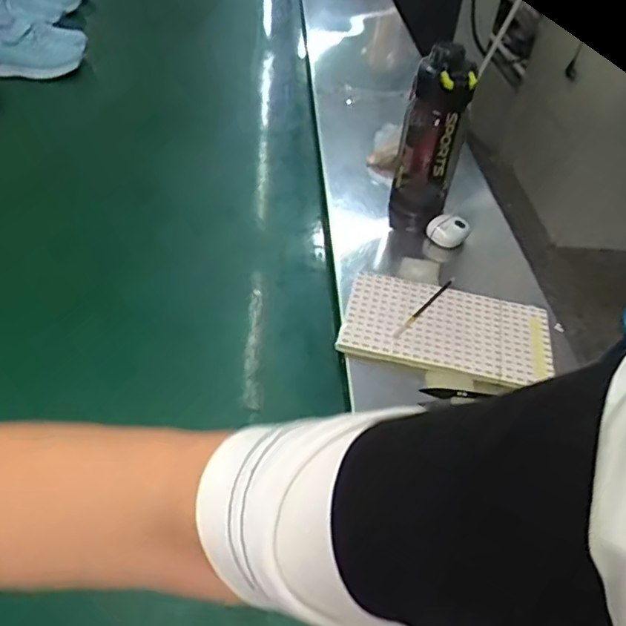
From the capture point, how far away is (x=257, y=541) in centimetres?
21.8

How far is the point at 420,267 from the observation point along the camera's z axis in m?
0.675

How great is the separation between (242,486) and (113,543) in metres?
0.068

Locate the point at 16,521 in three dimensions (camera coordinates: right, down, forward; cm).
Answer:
(-12.5, 8.8, 24.6)

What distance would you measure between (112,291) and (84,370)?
0.101 metres

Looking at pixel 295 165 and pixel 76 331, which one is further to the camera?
pixel 295 165

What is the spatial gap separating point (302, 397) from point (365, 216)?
0.349 metres

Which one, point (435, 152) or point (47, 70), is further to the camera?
point (47, 70)

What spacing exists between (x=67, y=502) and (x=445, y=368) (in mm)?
393

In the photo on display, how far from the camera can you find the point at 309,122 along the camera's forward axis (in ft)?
3.251

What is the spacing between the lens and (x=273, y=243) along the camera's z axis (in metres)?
0.848

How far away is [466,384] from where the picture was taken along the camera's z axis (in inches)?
21.76

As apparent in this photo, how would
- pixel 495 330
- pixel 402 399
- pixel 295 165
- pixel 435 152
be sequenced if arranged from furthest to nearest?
pixel 295 165 → pixel 435 152 → pixel 495 330 → pixel 402 399

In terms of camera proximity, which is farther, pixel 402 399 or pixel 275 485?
pixel 402 399

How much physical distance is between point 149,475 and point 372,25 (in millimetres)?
2406

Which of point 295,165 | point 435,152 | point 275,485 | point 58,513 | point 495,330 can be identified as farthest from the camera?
point 295,165

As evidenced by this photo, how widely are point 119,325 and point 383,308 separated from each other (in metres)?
0.319

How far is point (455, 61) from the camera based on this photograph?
2.097 ft

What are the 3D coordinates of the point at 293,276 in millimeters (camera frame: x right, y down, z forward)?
(-26, -48, 763)

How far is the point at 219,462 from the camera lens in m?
0.243

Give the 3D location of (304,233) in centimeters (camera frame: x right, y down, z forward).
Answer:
(-1.2, -11.0, 80.0)

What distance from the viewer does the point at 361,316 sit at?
0.603 m

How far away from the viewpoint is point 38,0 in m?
1.194
